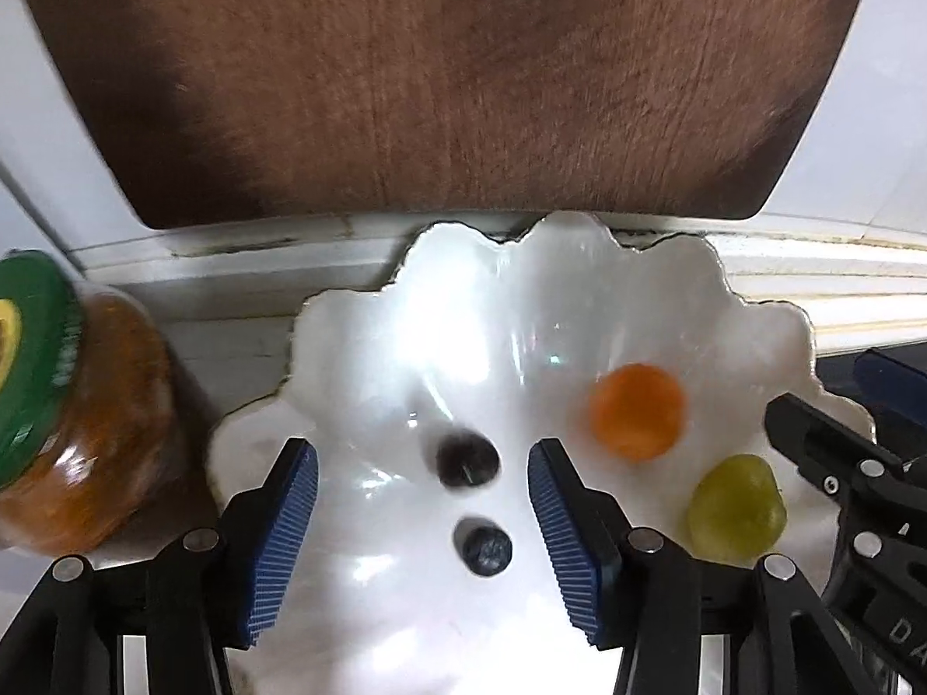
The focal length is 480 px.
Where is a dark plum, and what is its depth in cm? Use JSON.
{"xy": [467, 460], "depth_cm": 20.3}
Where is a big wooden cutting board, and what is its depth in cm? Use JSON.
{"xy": [428, 17], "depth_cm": 11.0}
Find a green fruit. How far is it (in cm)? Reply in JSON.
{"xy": [737, 507], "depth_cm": 15.3}
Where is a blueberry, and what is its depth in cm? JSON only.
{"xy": [484, 546], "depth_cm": 18.0}
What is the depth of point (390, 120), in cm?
14.0
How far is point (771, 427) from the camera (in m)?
0.115
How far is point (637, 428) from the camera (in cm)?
19.5
